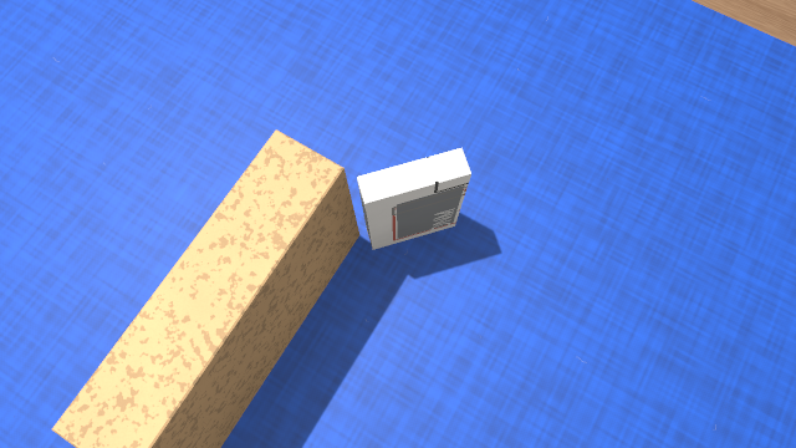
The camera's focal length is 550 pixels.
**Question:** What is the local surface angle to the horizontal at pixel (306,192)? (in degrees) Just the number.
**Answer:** 0

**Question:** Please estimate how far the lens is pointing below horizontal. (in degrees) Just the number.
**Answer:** 72

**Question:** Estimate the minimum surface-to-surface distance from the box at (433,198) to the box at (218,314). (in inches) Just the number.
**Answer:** 0.2

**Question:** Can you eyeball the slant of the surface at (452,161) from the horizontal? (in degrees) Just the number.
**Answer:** 0

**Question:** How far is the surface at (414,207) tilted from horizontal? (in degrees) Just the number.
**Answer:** 90

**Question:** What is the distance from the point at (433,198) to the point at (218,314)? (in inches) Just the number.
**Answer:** 4.6

